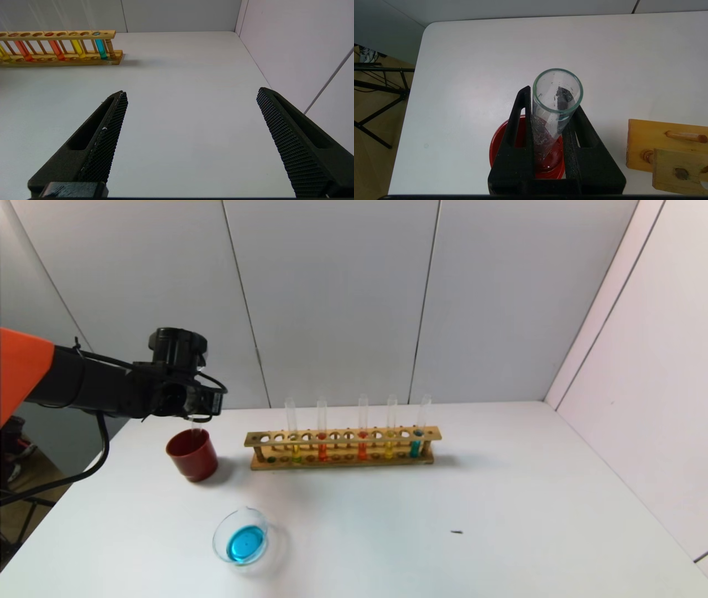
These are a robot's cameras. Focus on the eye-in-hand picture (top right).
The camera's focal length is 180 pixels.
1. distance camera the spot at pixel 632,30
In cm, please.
26.6 cm.
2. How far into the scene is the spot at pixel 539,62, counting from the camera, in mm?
296 mm.
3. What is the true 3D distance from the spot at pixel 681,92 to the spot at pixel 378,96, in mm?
1910 mm.
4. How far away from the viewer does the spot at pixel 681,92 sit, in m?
0.236 m.
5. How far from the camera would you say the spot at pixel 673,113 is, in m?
0.234 m.
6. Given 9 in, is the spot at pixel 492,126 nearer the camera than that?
No.
